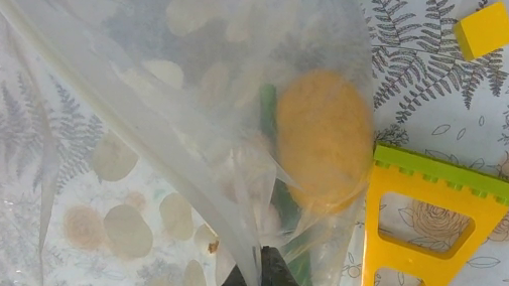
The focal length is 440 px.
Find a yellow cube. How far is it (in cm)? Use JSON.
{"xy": [484, 31], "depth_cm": 25.9}
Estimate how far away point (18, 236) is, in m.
0.39
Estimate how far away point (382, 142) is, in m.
0.31
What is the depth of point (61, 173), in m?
0.37
